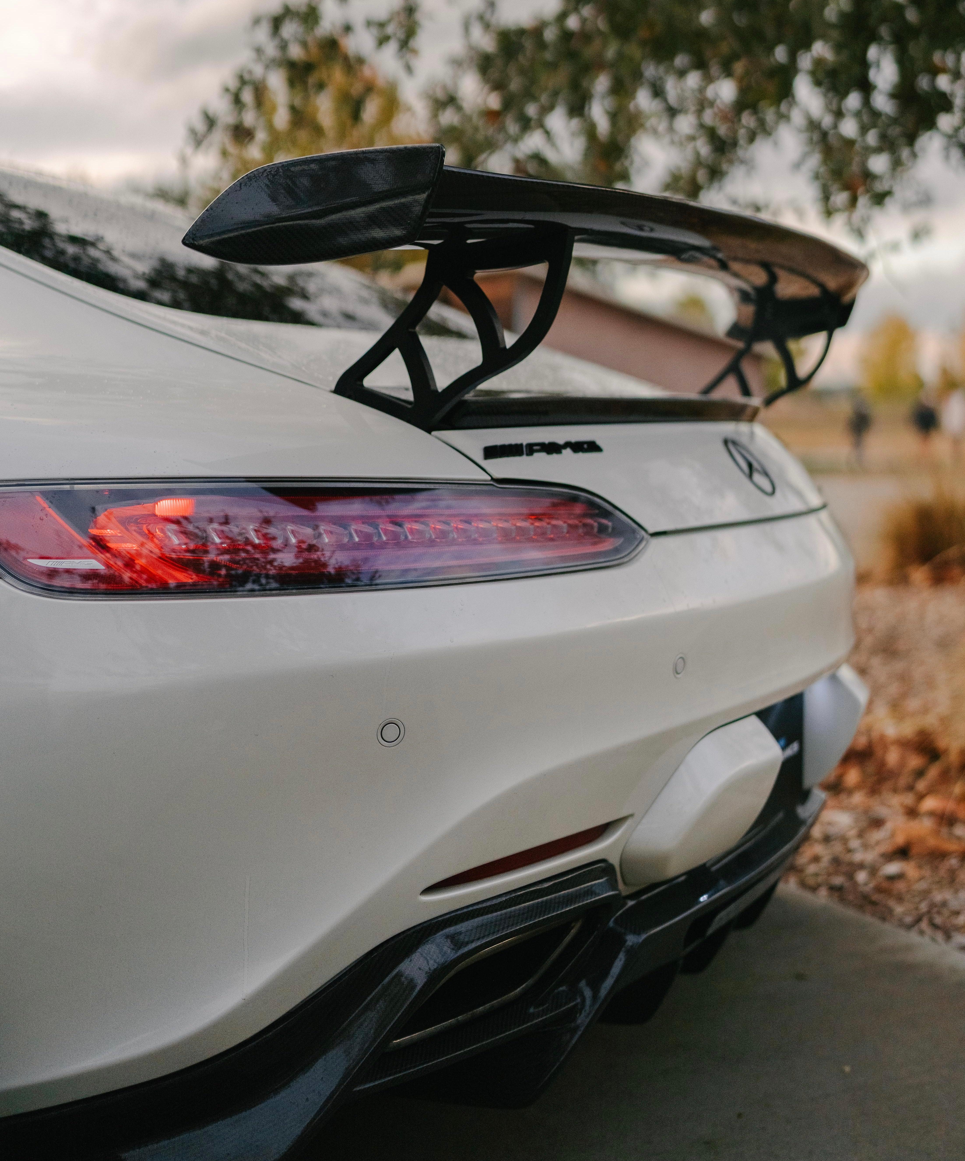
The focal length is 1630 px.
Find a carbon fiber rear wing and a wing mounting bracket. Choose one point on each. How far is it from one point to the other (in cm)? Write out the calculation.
Carbon fiber rear wing: pixel (518, 238), depth: about 201.0 cm
Wing mounting bracket: pixel (462, 283), depth: about 202.2 cm
Gap across the image: about 8.7 cm
Depth gap = 202.2 - 201.0 = 1.2 cm
Total distance = sqrt(gap across the image^2 + depth gap^2) = sqrt(8.7^2 + 1.2^2) = 8.8 cm
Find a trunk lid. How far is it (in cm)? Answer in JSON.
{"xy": [655, 470], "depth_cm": 216.4}
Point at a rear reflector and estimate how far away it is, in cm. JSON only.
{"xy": [523, 859], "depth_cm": 192.8}
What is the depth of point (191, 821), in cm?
172.8
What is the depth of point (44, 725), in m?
1.684
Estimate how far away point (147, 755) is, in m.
1.708
